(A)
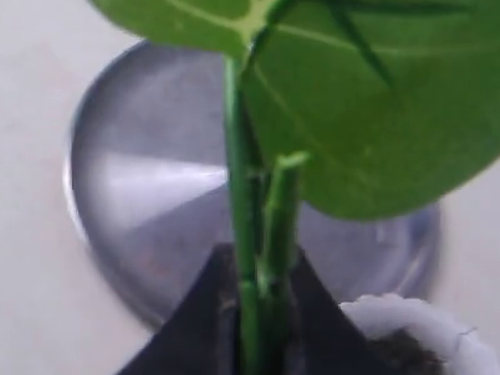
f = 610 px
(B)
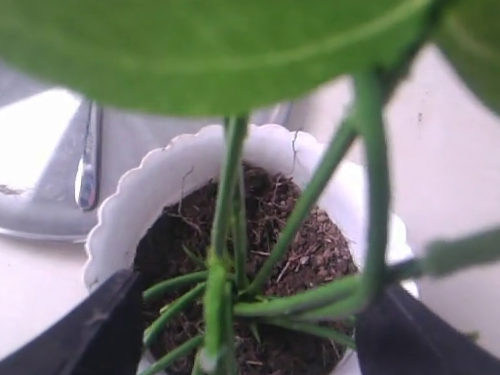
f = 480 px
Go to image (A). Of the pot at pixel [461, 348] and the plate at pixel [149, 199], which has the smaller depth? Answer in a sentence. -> Of the plate at pixel [149, 199] and the pot at pixel [461, 348], the one nearer the lens is the pot.
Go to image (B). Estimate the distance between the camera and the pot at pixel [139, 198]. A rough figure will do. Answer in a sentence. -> The camera's distance to the pot at pixel [139, 198] comes out to 178 millimetres.
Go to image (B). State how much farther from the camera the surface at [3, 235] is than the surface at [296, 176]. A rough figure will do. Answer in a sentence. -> The range offset of the surface at [3, 235] beyond the surface at [296, 176] is 53 millimetres.
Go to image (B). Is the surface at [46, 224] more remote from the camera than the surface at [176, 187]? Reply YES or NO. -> YES
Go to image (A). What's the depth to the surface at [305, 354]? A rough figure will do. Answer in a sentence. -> The depth of the surface at [305, 354] is 80 millimetres.
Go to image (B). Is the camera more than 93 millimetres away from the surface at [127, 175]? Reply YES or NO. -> YES
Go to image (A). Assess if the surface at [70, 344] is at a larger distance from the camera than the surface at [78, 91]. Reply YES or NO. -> NO
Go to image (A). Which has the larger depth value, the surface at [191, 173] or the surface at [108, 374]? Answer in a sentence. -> Of the pair the surface at [191, 173] and the surface at [108, 374], the one farther out is the surface at [191, 173].
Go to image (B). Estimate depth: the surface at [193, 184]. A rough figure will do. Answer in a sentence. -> The range from the camera to the surface at [193, 184] is 192 millimetres.
